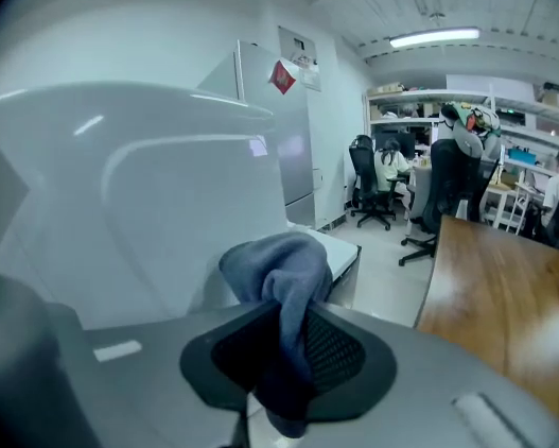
Prompt: If you measured straight from pixel (391,253) to pixel (380,238) with a ruler, what would you get? Round it.
Response: 29cm

Prompt: Which is farther from the spot the photo was taken from, pixel (347,102) or pixel (391,253)?
Response: Pixel (347,102)

Prompt: Determine the distance from pixel (348,110) to pixel (430,229). Round it.
Response: 198cm

Prompt: Give the depth of pixel (430,229) relative to the camera. Round it.
Response: 85cm

Prompt: how far away is pixel (345,88) from the camera in this shot
Round it.
Response: 173cm

